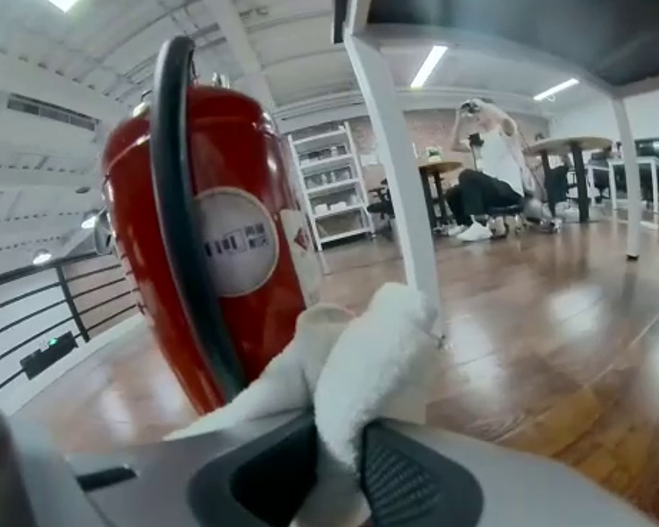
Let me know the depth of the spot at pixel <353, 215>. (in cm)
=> roughly 414.3 cm
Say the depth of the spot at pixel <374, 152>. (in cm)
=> roughly 395.9 cm
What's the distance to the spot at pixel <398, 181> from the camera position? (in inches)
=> roughly 15.0 in
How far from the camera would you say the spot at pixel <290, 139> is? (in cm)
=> roughly 343.7 cm
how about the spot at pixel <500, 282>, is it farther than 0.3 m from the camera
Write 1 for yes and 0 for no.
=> 1
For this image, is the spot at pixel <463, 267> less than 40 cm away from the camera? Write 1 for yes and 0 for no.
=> 0
